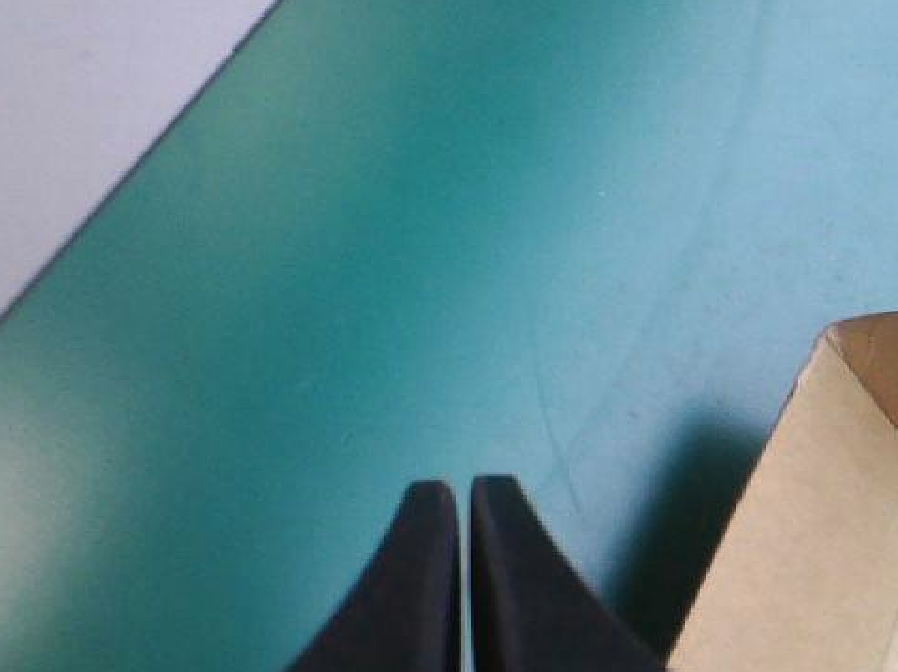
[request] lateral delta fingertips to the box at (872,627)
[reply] Right by 6.0in
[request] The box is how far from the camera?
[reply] 13.4in
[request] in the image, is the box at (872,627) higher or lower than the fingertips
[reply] Lower
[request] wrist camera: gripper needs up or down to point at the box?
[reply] Down
